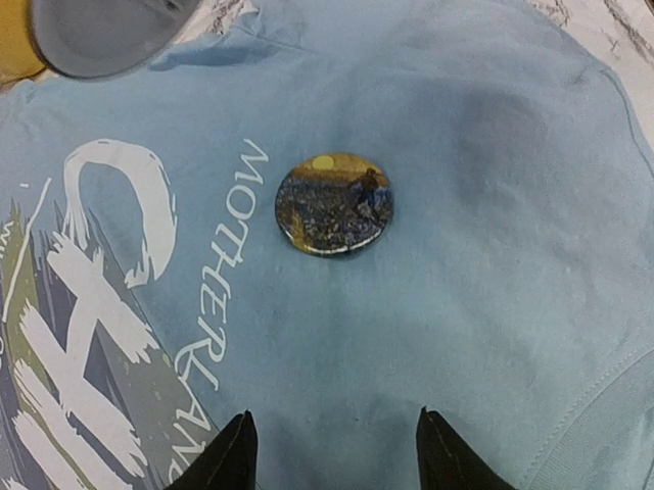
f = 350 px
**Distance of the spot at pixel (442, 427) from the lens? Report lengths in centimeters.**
7.8

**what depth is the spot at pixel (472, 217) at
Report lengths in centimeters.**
11.9

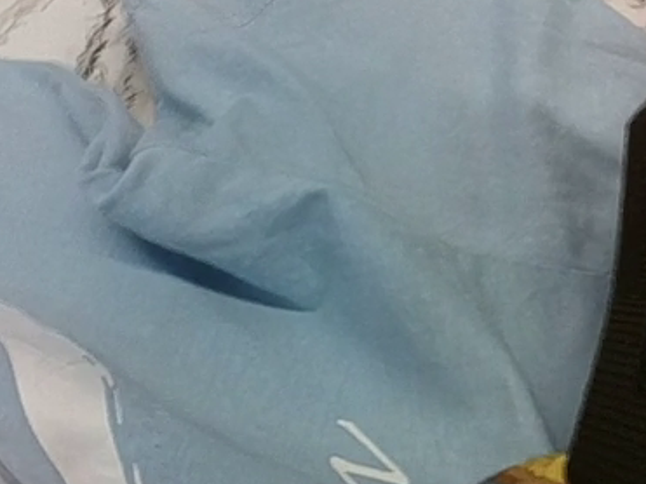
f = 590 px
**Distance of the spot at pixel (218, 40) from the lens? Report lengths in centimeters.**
16.5

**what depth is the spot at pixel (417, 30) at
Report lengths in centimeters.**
18.4

